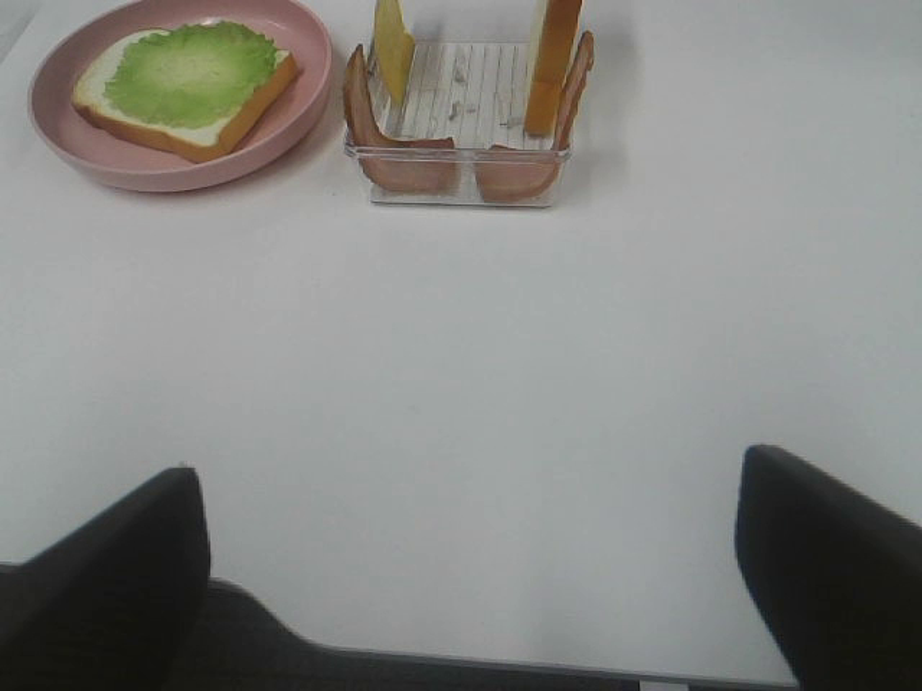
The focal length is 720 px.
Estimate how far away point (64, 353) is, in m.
0.397
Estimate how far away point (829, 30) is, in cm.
51.9
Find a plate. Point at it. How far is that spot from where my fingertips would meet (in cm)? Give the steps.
Where the fingertips would meet: pixel (462, 506), depth ≈ 12.0 cm
Plate: pixel (113, 161), depth ≈ 47.1 cm
Ahead = object depth - fingertip depth = 47.1 - 12.0 = 35.1 cm
Right of the fingertips ≈ -22.6 cm
Down from the fingertips ≈ -13.3 cm
Straight-line distance = √(ahead² + right² + down²) = √(35.1² + (-22.6)² + (-13.3)²) = 43.8 cm
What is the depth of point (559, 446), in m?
0.350
